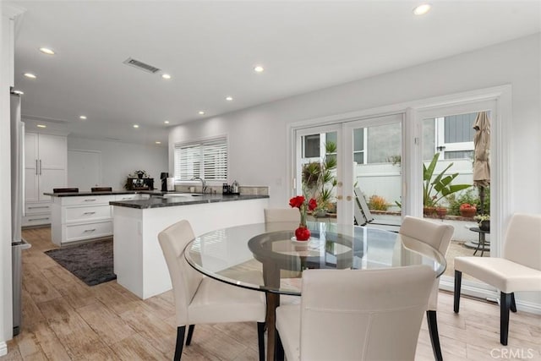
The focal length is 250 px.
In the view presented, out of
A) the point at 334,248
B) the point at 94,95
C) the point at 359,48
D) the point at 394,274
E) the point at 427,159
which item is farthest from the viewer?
the point at 94,95

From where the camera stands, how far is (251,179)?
14.1 feet

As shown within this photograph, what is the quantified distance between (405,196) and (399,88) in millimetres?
1260

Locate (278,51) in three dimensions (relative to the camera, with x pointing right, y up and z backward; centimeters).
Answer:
(8, 128, -246)

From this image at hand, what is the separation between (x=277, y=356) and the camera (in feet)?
4.34

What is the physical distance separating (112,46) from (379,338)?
297 cm

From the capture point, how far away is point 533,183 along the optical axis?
2.19m

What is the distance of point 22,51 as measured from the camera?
7.80 feet

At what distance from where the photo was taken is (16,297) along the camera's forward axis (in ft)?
6.24

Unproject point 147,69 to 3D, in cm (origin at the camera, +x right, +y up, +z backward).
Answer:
(-141, 127, -283)

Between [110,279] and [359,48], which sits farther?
[110,279]

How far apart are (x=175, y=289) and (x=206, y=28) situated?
2.01 meters

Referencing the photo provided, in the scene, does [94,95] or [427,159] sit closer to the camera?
[427,159]

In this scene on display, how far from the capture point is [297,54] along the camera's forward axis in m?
2.51

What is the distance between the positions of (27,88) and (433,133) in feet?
17.2

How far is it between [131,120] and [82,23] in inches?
140

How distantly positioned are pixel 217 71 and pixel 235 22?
99cm

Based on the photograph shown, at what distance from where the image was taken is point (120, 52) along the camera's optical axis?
244 cm

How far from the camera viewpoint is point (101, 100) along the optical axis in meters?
3.89

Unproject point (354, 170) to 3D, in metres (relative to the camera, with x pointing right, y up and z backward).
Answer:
(1.13, 0.14, -3.31)

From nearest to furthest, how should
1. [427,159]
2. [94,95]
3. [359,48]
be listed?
[359,48]
[427,159]
[94,95]

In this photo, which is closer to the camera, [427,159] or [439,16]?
[439,16]

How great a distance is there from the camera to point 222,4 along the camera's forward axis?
178 cm
